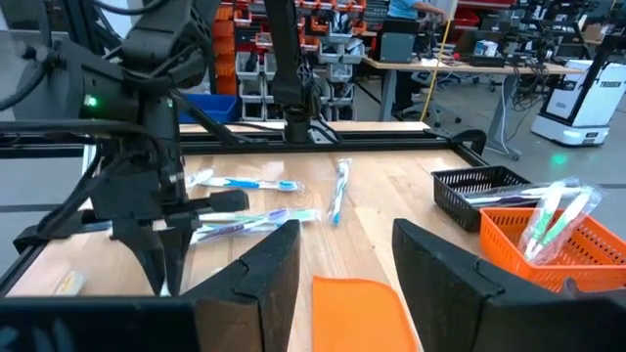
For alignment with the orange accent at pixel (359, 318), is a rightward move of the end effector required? Yes
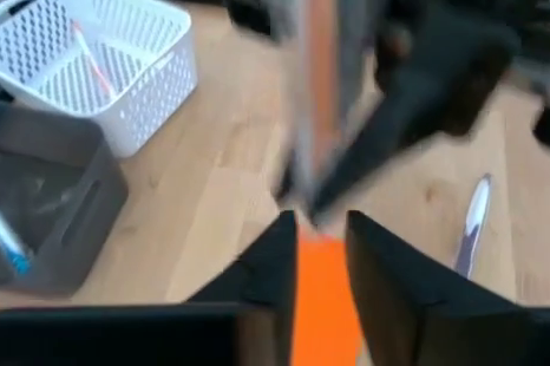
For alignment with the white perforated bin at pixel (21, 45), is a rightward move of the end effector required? No
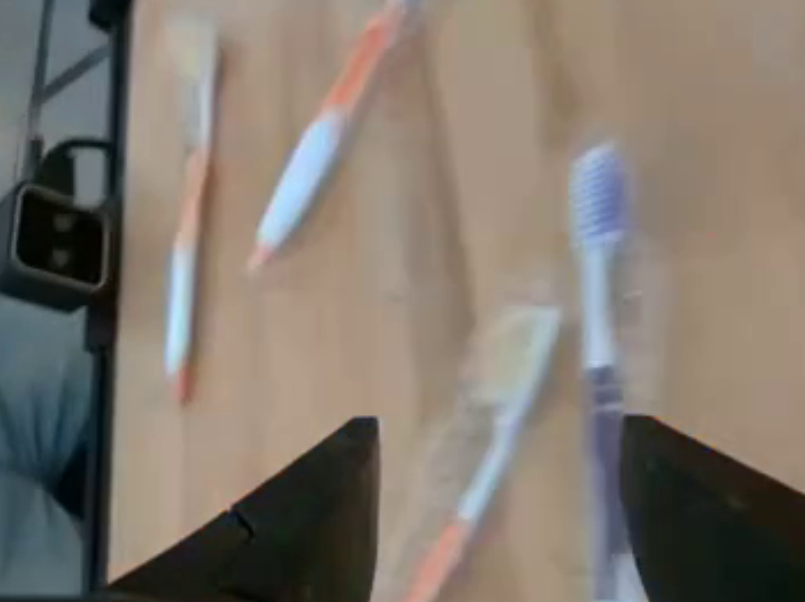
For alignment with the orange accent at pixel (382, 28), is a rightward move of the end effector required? No
